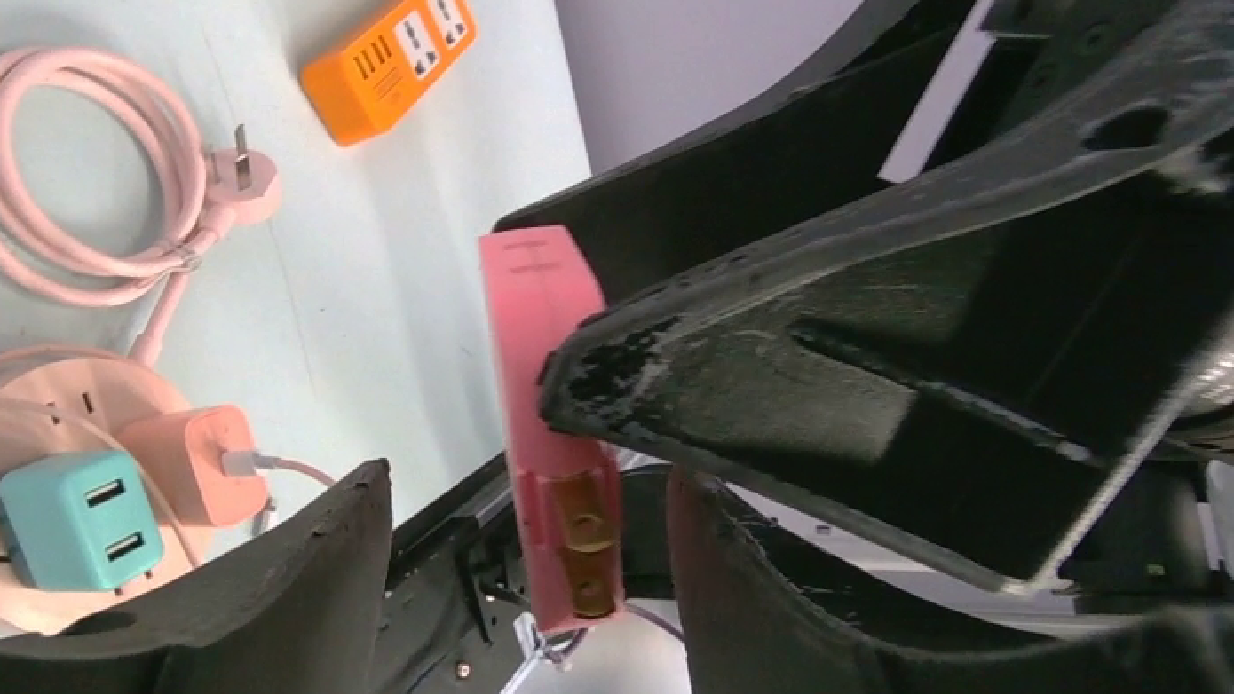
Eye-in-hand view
1. check: width of the orange power strip < 2 centimeters? Write 1 for yes and 0 for no.
0
2. Camera distance of the teal adapter?
22.4 centimeters.
3. Checking: how far is the orange power strip from my camera right now?
43.0 centimeters.
